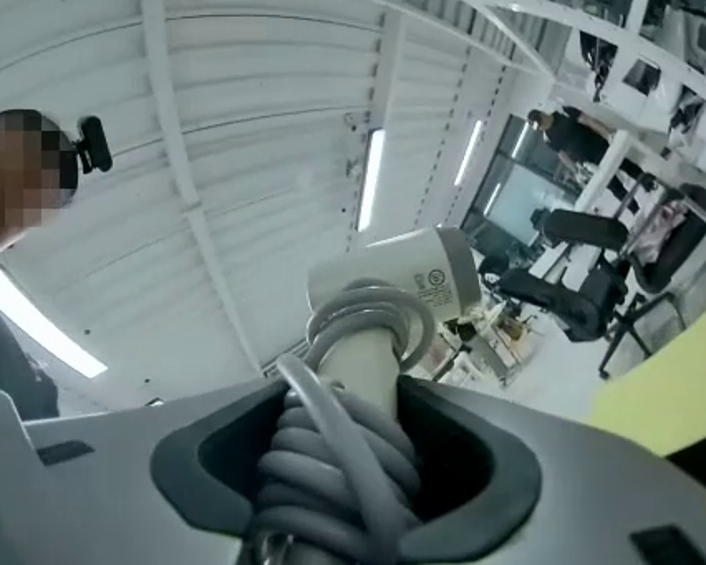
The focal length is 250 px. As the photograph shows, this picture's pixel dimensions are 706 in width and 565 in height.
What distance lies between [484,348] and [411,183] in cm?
273.2

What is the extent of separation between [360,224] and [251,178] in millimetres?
1342

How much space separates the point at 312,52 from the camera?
1453mm

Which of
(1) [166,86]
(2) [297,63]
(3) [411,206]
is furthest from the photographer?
(3) [411,206]

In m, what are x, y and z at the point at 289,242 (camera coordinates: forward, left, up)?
(2.768, 0.725, 0.445)

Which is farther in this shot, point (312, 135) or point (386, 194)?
point (386, 194)

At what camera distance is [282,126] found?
69.57 inches

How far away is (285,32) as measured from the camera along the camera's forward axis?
48.27 inches

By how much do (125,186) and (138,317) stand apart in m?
1.239

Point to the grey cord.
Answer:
(338,469)

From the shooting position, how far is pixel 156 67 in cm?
80.4

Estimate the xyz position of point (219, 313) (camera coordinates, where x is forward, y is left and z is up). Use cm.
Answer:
(264.1, 149.7, -37.6)

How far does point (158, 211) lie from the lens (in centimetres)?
149.8

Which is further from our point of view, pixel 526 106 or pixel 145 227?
pixel 526 106

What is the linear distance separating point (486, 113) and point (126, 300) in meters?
6.200

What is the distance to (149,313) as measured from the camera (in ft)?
6.417

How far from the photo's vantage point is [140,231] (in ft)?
4.841

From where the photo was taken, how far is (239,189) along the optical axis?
6.197ft
